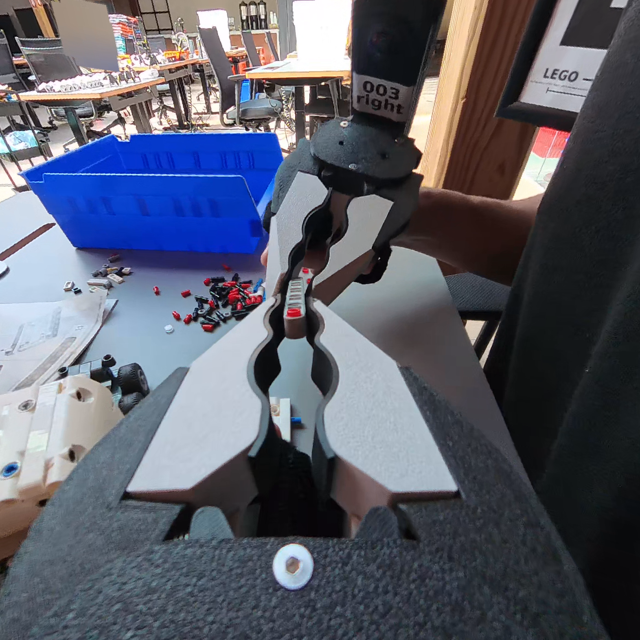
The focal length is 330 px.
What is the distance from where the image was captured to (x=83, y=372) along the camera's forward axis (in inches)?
9.08

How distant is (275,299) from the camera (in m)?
0.129

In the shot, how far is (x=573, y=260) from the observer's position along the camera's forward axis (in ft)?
0.621

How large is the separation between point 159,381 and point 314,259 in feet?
0.548

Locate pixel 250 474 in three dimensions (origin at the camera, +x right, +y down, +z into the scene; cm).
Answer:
(-1.5, 3.3, 6.6)

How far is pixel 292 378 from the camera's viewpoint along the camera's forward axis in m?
0.277

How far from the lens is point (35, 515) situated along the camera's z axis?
0.382 ft

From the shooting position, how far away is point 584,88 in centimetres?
49.0

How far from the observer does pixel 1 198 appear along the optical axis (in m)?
2.654

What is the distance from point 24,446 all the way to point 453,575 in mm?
157

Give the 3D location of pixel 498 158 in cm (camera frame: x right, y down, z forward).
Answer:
(36.1, -32.8, 72.4)

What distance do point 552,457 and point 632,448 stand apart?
0.070 meters

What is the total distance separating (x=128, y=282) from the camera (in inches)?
15.26

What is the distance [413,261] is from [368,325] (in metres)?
0.141

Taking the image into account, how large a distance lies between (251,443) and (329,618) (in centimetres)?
3.5

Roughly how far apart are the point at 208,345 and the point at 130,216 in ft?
0.762

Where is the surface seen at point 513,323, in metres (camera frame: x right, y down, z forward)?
(0.138, 0.004, 0.248)

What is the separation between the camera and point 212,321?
1.075 feet
